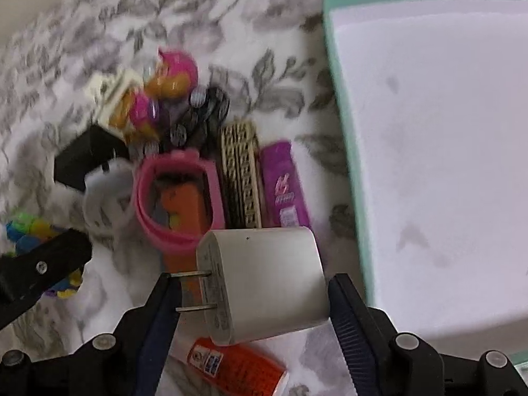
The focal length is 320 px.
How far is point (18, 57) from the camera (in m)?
0.431
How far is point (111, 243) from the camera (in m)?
0.220
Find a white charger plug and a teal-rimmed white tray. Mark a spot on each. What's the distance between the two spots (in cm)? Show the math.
White charger plug: at (266, 283), depth ≈ 10.8 cm
Teal-rimmed white tray: at (345, 110), depth ≈ 15.7 cm
Gap in the image plane ≈ 8.6 cm
Depth gap = 15.7 − 10.8 = 4.9 cm
Total distance = √(gap in the image plane² + depth gap²) = √(8.6² + 4.9²) = 9.9 cm
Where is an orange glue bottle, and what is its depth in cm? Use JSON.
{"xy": [237, 369], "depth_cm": 14.6}
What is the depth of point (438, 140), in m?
0.160
